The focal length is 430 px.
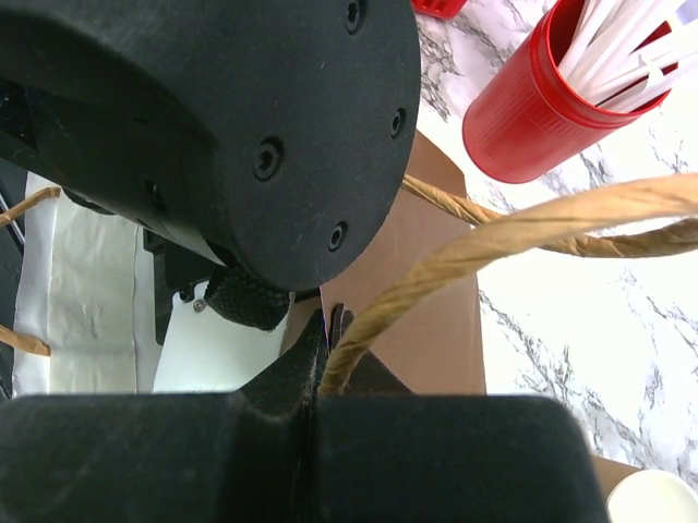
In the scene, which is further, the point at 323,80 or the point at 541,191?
the point at 541,191

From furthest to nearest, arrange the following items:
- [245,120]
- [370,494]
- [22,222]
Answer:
[22,222] > [245,120] > [370,494]

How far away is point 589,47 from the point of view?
31.9 cm

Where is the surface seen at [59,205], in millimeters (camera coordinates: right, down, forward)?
(-245, -49, 355)

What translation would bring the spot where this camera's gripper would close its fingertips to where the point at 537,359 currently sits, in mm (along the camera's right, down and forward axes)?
(190, 75, 274)

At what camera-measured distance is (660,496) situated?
32.8cm

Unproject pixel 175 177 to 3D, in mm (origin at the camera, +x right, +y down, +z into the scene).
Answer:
(-28, -14, 67)

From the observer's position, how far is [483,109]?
39.8cm

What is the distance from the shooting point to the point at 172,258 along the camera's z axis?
0.638 ft

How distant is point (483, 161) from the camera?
43.0 cm

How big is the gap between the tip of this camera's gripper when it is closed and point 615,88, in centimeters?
32.5

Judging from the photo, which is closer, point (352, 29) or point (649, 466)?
point (352, 29)

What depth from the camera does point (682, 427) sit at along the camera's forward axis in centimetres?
43.3

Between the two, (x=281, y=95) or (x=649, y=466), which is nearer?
(x=281, y=95)

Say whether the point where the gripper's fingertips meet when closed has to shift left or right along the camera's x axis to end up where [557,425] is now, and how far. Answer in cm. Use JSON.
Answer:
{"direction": "right", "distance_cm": 2.2}

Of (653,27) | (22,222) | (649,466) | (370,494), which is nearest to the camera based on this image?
(370,494)

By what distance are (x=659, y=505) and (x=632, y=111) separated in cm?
30.6

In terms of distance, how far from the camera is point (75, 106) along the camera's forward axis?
70 millimetres

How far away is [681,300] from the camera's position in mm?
453

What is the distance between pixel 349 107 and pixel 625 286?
47.1cm

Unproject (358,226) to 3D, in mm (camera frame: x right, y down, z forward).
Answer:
(1, -9, 98)

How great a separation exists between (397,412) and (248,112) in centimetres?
4.7

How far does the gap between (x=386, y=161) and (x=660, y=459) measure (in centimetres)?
49.8

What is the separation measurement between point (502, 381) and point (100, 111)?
1.375 ft

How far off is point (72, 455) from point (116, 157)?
0.186 feet

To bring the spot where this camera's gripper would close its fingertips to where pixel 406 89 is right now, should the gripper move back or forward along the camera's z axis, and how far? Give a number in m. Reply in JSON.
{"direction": "back", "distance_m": 0.060}

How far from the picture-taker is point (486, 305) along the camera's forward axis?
16.70 inches
